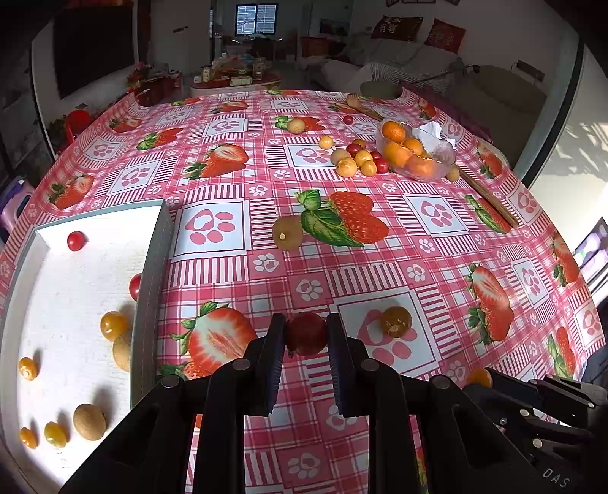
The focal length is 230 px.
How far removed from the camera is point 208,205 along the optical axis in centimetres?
21.5

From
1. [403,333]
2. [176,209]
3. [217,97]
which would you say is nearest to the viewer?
[403,333]

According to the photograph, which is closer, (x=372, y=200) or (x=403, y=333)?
(x=403, y=333)

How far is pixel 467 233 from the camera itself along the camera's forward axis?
0.24 metres

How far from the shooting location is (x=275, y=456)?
103 millimetres

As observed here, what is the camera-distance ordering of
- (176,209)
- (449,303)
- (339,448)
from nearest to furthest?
(339,448) < (449,303) < (176,209)

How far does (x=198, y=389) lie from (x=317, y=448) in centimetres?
9.1

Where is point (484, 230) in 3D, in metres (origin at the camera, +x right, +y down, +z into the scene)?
(0.241, -0.039, 0.249)

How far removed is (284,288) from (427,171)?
231 millimetres

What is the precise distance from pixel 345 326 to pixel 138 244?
19.5 centimetres

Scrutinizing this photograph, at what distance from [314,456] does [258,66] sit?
7.100 ft

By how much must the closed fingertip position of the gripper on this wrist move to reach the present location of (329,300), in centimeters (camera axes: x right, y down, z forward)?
(1.7, -0.5, 4.1)

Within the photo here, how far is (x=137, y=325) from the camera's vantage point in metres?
0.11

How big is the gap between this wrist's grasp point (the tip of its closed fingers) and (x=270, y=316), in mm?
38

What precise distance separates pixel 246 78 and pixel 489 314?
1820 millimetres

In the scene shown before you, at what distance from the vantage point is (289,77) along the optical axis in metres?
2.71

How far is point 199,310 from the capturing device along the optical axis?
154 millimetres

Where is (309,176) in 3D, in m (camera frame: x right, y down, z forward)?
(0.003, -0.097, 0.262)

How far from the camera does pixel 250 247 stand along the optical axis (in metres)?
0.19

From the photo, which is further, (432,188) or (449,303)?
(432,188)

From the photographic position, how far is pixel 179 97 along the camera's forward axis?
2.31 metres

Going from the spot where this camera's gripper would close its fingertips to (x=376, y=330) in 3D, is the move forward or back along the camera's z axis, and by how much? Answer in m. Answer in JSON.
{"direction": "forward", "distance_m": 0.030}

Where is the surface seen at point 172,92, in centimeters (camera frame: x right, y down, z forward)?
(-206.5, -257.8, 249.5)

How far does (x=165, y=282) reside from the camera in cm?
16.5

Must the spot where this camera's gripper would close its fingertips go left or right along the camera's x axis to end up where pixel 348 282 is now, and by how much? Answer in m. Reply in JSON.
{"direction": "right", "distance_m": 0.033}

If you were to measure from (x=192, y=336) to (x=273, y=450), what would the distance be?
9.2 centimetres
